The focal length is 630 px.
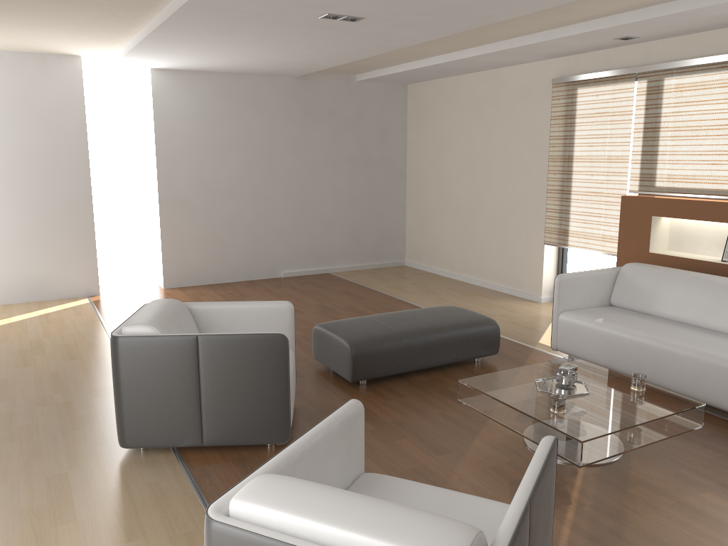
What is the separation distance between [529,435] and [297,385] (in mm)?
1764

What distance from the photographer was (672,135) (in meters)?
5.25

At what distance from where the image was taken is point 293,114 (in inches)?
311

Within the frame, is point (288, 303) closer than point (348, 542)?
No

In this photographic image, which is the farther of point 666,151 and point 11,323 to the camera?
point 11,323

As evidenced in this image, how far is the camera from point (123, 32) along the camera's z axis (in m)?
5.39

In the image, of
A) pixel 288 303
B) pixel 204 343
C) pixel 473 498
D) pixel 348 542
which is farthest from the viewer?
pixel 288 303

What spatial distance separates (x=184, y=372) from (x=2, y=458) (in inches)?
42.3

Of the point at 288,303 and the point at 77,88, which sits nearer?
the point at 288,303

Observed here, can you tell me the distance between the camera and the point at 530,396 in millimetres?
3344

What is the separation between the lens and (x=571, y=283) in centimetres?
485

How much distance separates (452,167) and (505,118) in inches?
43.3

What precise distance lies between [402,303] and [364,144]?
272 cm

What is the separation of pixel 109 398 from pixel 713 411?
12.5ft

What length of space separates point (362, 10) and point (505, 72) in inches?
125

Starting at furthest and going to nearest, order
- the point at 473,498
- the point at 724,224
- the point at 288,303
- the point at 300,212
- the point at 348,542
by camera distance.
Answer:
the point at 300,212
the point at 724,224
the point at 288,303
the point at 473,498
the point at 348,542

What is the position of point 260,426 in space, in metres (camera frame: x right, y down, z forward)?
(-0.54, 0.81, 3.31)

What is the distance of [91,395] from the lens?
4.15 m

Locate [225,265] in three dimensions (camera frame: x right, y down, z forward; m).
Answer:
(-1.71, -0.09, 7.80)

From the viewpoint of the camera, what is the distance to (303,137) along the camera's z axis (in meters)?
8.02

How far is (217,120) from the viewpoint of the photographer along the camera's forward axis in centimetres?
747

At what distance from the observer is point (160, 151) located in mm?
7205

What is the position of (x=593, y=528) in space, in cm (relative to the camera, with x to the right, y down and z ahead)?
(97, 108, 267)
